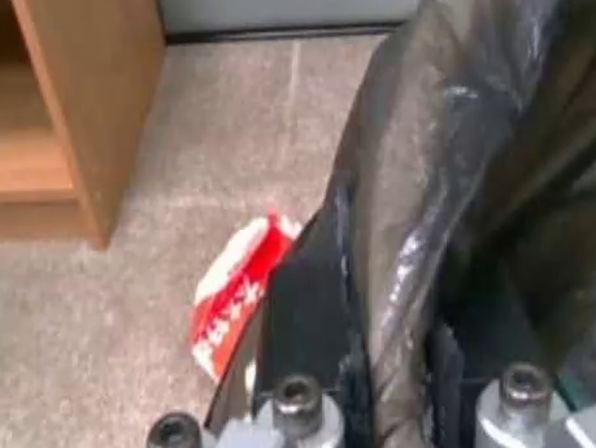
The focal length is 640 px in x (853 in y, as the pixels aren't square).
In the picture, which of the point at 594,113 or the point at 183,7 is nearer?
the point at 594,113

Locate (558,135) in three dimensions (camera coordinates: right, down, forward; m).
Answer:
(0.061, -0.015, 0.147)

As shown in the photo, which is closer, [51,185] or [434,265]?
[434,265]

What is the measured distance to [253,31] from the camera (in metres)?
0.959

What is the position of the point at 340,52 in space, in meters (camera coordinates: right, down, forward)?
(0.063, -0.187, 0.929)

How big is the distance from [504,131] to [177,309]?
589 millimetres

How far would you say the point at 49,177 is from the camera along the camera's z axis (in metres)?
0.720

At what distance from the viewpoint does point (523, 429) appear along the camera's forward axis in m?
0.095

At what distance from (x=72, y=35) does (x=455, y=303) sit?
0.625 m

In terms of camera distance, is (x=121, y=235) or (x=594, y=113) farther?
(x=121, y=235)

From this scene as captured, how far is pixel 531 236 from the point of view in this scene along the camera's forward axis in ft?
0.522

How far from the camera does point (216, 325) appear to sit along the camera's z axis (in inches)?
24.16

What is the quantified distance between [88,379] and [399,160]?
0.581 meters

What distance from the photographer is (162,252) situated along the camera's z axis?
72.9 centimetres

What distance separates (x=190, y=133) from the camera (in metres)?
0.848

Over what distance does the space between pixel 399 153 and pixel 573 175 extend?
57 millimetres

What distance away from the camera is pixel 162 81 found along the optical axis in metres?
0.922
